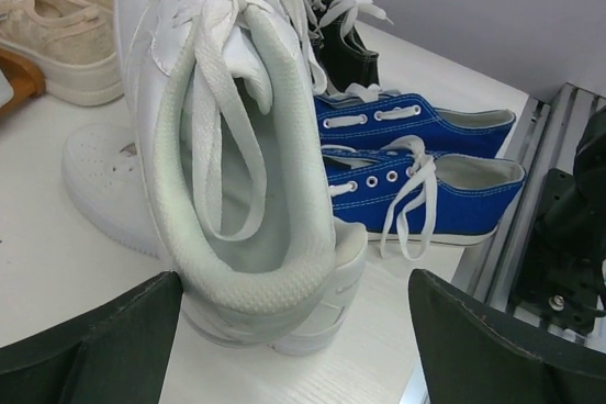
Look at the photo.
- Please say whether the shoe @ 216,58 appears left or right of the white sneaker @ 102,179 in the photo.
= right
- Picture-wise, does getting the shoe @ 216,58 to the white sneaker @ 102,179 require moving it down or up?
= down
